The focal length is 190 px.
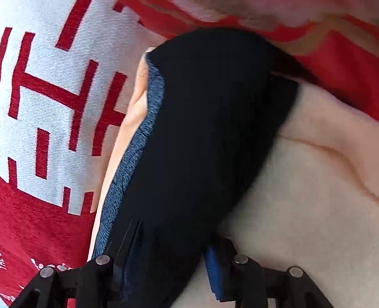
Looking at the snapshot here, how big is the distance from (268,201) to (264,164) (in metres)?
0.020

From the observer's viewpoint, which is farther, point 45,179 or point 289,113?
point 45,179

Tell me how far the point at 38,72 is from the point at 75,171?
0.151 meters

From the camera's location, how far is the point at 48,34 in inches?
5.99

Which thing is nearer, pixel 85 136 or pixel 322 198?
pixel 322 198

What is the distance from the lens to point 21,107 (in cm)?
17.8

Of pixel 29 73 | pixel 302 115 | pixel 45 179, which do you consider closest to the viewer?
pixel 302 115

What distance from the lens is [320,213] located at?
0.073 meters

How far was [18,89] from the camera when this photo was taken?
16.8 centimetres

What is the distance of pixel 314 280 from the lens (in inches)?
2.50

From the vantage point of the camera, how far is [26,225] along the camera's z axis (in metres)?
0.247

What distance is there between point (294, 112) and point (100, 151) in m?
0.244

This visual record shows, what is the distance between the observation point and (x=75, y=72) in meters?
0.187

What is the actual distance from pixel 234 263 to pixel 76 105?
235mm

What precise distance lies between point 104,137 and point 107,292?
22.1cm

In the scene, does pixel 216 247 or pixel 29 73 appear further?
pixel 29 73

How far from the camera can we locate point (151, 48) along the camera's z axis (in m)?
0.217

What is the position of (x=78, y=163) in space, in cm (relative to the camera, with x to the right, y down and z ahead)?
(-15.5, 1.1, 23.8)

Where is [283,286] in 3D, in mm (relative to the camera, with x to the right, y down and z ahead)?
(42, 54, 60)

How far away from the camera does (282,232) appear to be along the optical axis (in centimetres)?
8.5

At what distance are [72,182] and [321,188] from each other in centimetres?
29.2

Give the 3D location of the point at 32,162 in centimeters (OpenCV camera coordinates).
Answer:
(-22.5, 0.6, 20.9)

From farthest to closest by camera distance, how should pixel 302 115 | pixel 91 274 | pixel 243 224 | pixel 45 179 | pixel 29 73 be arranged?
pixel 45 179 > pixel 29 73 > pixel 243 224 > pixel 302 115 > pixel 91 274
